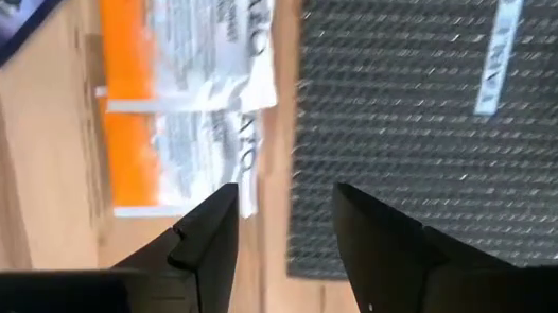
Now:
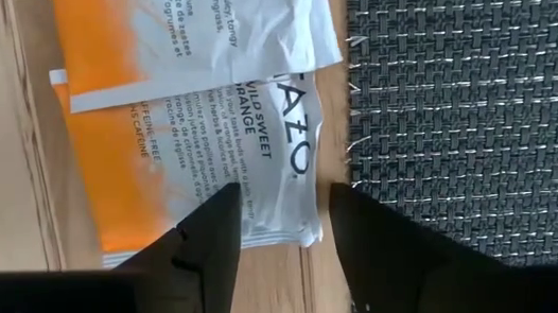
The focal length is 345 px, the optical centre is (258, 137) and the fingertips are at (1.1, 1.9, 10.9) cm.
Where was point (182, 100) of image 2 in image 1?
[177, 116]
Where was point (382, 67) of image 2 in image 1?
[318, 103]
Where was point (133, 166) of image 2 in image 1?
[141, 153]
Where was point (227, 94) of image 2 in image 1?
[205, 116]
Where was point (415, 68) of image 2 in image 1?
[339, 104]
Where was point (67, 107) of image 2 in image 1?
[107, 108]
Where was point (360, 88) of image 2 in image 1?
[303, 114]
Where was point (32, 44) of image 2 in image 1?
[91, 62]
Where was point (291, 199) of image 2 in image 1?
[240, 184]
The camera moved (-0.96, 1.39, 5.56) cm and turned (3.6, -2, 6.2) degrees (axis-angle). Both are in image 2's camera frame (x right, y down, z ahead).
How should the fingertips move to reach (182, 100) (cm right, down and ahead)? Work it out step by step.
Same point in image 1: (177, 116)
Lens distortion: small
Without the rotation = (177, 116) rotated by (-3.6, 2, -6.2) degrees = (189, 146)
Shift in y = 146 - 100 = 46 px
Pixels from centre = 146 - 137 = 9 px
Depth = (focal length * move down - pixels from centre * move ahead) / shift = (345 * 1.39 - 9 * 5.56) / 46 = (479.55 - 50.04) / 46 = 429.51 / 46 = 9.3 cm
Right of the camera = (x - centre x) * depth / focal length = (182 - 258) * 9.3 / 345 = -2.0 cm
Down from the camera = (y - centre y) * depth / focal length = (100 - 137) * 9.3 / 345 = -1.0 cm
Offset = (right, down, depth) - fingertips = (-2.0, -1.0, 9.3) - (1.1, 1.9, 10.9) = (-3.1, -2.9, -1.6) cm
Between the fingers? no
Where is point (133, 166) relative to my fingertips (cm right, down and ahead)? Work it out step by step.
Same point in image 1: (141, 153)
Lens distortion: small
Without the rotation = (141, 153) rotated by (-3.6, 2, -6.2) degrees = (157, 186)
Shift in x = 157 - 133 = 24 px
Pixels from centre = 157 - 258 = -101 px
Depth = (focal length * move right - pixels from centre * move ahead) / shift = (345 * (-0.96) - (-101) * 5.56) / 24 = (-331.2 - (-561.56)) / 24 = 230.36 / 24 = 9.6 cm
Right of the camera = (x - centre x) * depth / focal length = (133 - 258) * 9.6 / 345 = -3.5 cm
Down from the camera = (y - centre y) * depth / focal length = (166 - 137) * 9.6 / 345 = 0.8 cm
Offset = (right, down, depth) - fingertips = (-3.5, 0.8, 9.6) - (1.1, 1.9, 10.9) = (-4.6, -1.1, -1.3) cm
Between the fingers? maybe
